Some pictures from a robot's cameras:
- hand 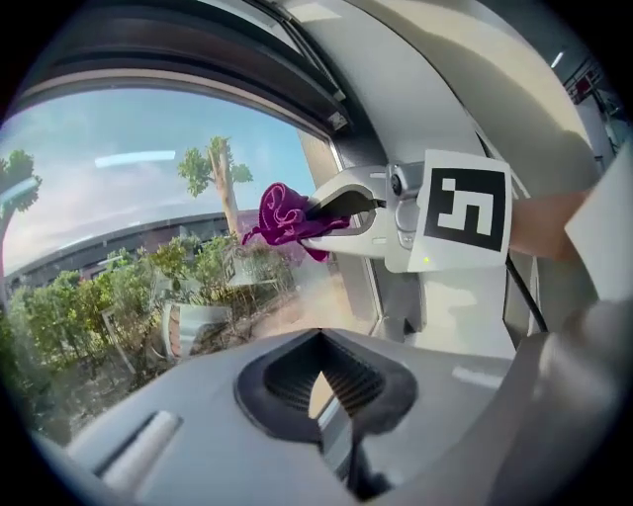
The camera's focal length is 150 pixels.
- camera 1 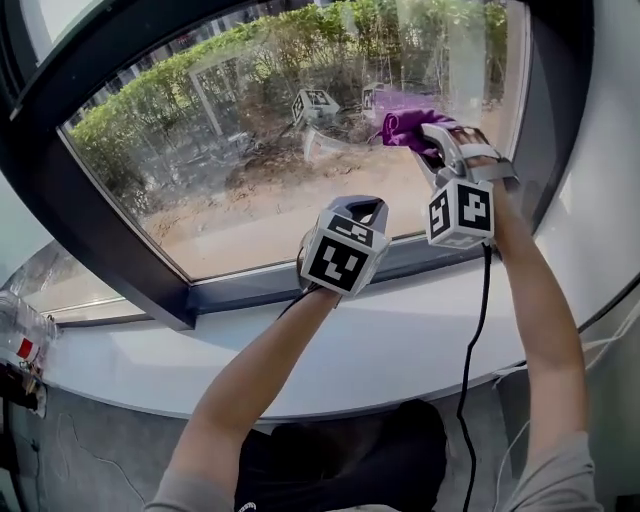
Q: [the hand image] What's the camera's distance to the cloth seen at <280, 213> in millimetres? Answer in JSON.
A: {"answer_mm": 147}
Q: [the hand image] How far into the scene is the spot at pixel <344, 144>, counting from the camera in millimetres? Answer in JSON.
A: {"answer_mm": 353}
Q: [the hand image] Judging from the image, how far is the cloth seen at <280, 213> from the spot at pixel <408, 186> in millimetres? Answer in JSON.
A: {"answer_mm": 120}
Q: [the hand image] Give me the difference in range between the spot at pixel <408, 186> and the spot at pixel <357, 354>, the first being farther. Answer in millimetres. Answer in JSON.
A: {"answer_mm": 30}
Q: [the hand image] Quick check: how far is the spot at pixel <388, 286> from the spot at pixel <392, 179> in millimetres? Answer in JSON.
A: {"answer_mm": 344}
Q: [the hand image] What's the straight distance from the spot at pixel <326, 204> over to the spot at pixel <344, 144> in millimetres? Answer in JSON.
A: {"answer_mm": 314}
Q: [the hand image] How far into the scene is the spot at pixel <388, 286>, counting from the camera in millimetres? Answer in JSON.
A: {"answer_mm": 397}
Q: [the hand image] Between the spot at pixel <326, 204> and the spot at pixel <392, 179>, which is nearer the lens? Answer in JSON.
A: {"answer": "spot at pixel <392, 179>"}
